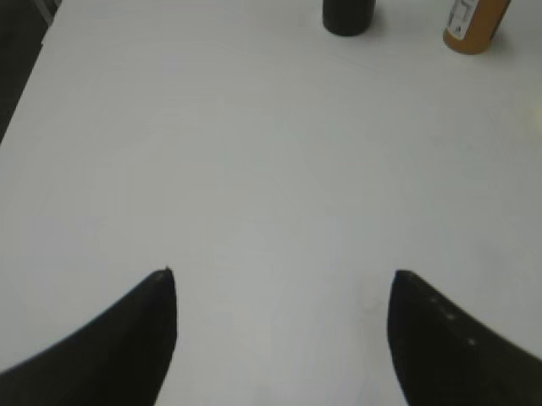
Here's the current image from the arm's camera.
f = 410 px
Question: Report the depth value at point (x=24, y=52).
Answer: ~1764 millimetres

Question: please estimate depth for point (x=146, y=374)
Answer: ~99 millimetres

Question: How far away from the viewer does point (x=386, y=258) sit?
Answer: ~356 millimetres

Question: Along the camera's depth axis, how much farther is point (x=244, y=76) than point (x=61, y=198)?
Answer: ~75 millimetres

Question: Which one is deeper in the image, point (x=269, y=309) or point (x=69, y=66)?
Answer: Point (x=69, y=66)

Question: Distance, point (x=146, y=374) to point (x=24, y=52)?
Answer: ~2049 millimetres

